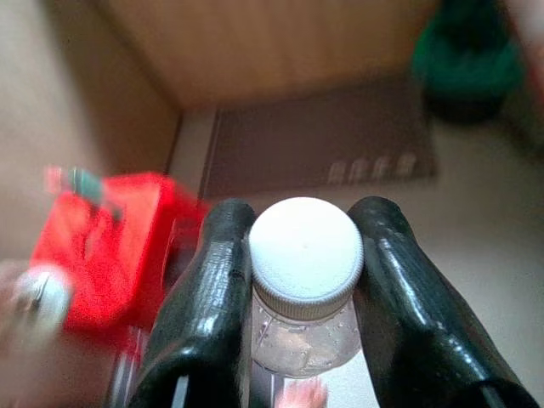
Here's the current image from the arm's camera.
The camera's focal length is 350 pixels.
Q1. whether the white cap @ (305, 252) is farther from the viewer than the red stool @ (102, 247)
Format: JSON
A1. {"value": false}

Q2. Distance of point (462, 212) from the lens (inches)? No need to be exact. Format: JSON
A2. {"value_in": 35}

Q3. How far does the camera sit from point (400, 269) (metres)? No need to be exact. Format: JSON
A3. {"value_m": 0.07}

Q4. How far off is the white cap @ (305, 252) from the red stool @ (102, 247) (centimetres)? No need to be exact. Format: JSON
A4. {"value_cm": 66}

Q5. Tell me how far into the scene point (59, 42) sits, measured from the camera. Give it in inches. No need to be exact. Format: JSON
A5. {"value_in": 37}

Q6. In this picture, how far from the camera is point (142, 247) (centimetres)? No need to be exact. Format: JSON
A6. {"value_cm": 62}

